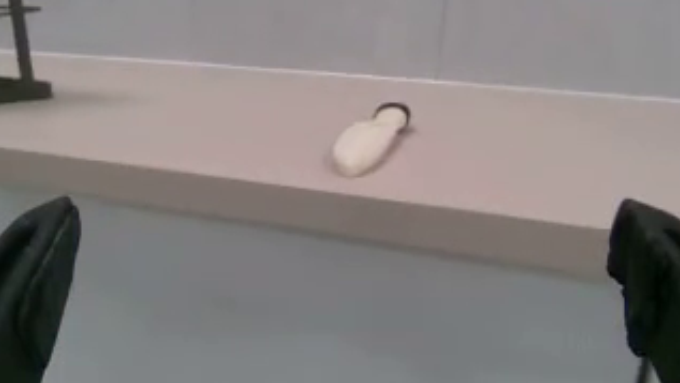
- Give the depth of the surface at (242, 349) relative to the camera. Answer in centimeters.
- I'd say 33.7 cm.
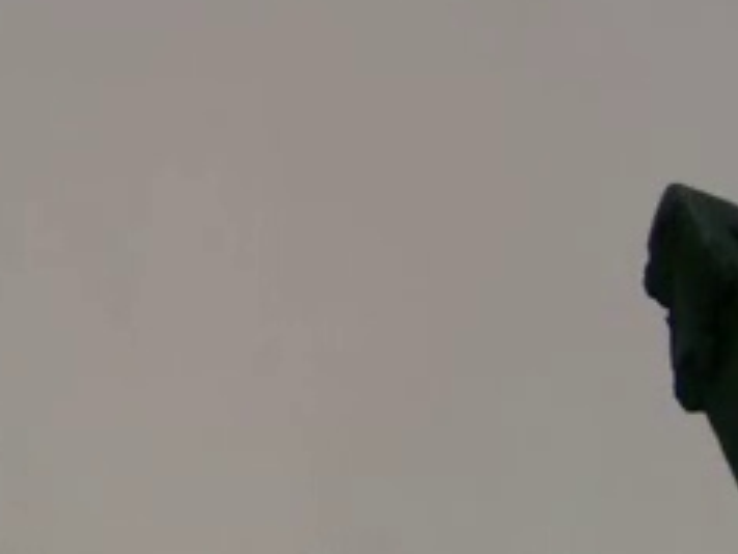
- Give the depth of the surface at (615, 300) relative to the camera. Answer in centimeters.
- I'd say 40.9 cm.
